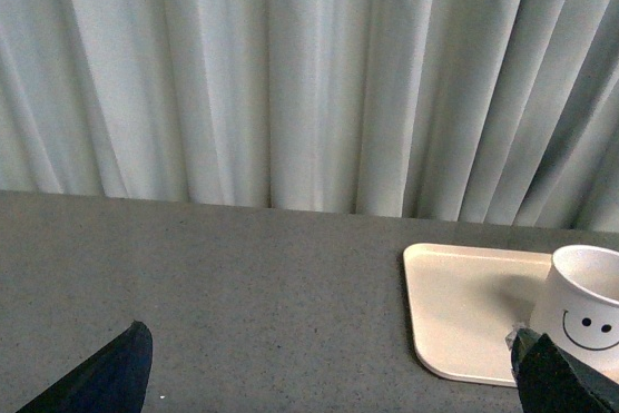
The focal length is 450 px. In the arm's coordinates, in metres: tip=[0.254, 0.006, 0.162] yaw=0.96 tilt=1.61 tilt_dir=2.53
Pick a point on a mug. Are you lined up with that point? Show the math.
Mug: pixel (589, 308)
Spot straight below the gripper: below the picture
Offset right in the picture ≈ 0.241 m
Offset up in the picture ≈ 0.212 m
Picture right, in the arm's axes = (cos(yaw), sin(yaw)) = (cos(0.96), sin(0.96)) = (0.574, 0.819)
Picture up, in the arm's axes = (-sin(yaw), cos(yaw)) = (-0.819, 0.574)
Move = offset right * picture right + offset up * picture up = 0.241 * (0.574, 0.819) + 0.212 * (-0.819, 0.574) = (-0.035, 0.319) m
Goal = tip + move = (0.254, 0.006) + (-0.035, 0.319) = (0.219, 0.325) m
Length of the move = sqrt((-0.035)^2 + 0.319^2) = 0.321 m
Lined up (within 0.02 m)? 0.321 >= 0.02, so no
